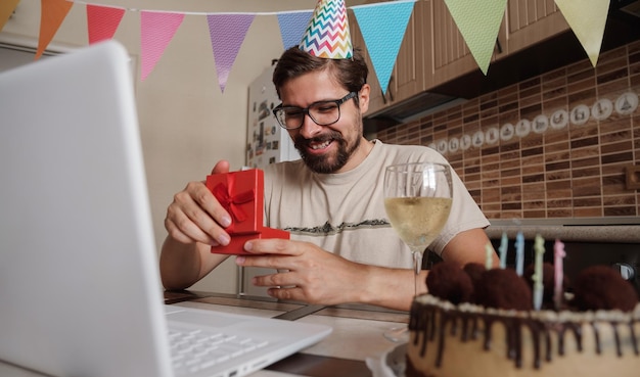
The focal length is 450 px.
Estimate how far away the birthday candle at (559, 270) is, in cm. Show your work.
Edge pixels: (559, 240), (559, 308)
Real span ≈ 5.6 cm
Apparent span = 308 - 240 = 68 px
Depth = focal length * real span / apparent span = 450 * 5.6 / 68 = 37.1 cm
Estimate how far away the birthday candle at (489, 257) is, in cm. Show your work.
Edge pixels: (488, 242), (488, 269)
Real span ≈ 2.5 cm
Apparent span = 269 - 242 = 27 px
Depth = focal length * real span / apparent span = 450 * 2.5 / 27 = 41.7 cm
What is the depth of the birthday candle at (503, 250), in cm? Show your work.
Edge pixels: (504, 232), (501, 268)
Real span ≈ 3.4 cm
Apparent span = sqrt((504 - 501)^2 + (268 - 232)^2) = 36 px
Depth = focal length * real span / apparent span = 450 * 3.4 / 36 = 42.5 cm
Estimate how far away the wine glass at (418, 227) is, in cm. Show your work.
Edge pixels: (403, 164), (403, 340)
Real span ≈ 25.0 cm
Apparent span = 340 - 164 = 176 px
Depth = focal length * real span / apparent span = 450 * 25.0 / 176 = 63.9 cm
